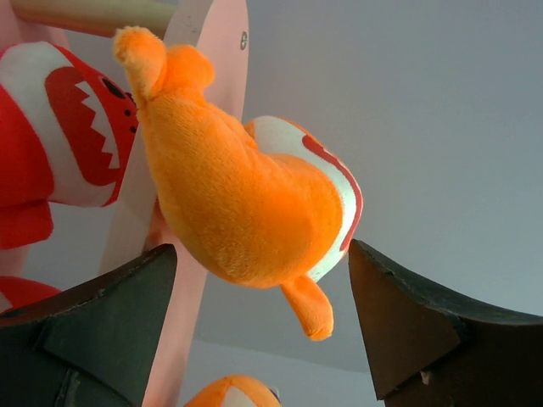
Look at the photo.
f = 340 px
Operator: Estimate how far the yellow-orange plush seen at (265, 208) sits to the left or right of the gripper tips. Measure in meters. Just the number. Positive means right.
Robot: 0.002
